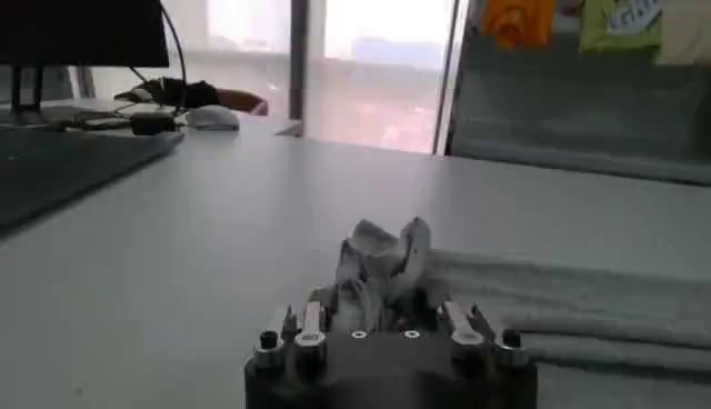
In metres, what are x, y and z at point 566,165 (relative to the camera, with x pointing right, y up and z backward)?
(0.624, 0.131, -1.086)

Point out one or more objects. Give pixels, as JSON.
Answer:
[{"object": "shirt", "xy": [383, 256]}]

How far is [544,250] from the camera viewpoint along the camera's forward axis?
0.316 m

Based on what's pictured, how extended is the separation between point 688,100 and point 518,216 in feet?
4.720

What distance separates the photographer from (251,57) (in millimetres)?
1795

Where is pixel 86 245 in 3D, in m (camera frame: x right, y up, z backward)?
(-0.197, -0.026, -0.264)

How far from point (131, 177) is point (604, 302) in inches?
17.94

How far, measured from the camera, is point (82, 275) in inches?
9.03

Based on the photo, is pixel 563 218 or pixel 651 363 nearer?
pixel 651 363

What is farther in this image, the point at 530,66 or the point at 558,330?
the point at 530,66

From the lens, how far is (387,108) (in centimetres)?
172.7

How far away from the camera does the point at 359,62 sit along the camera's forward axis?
66.61 inches

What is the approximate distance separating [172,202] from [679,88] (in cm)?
169.8

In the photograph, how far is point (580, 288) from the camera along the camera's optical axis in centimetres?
24.1

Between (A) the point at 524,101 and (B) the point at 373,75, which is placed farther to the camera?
(B) the point at 373,75

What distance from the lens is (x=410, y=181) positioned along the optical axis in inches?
18.81

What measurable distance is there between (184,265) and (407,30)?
1.611 meters

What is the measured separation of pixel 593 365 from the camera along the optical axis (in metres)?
0.185
